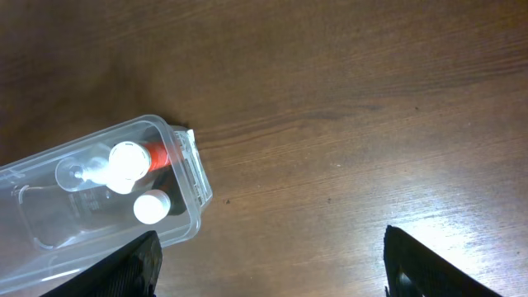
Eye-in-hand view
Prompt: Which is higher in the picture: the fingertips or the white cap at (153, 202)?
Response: the white cap at (153, 202)

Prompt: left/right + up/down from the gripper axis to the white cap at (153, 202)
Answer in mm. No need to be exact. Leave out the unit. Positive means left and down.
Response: (104, 82)

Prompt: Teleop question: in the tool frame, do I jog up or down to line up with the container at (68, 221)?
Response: down

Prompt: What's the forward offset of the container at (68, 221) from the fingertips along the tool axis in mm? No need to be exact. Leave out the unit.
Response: 238

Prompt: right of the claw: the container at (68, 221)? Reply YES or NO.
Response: NO

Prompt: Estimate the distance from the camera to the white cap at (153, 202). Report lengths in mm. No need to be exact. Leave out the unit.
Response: 253

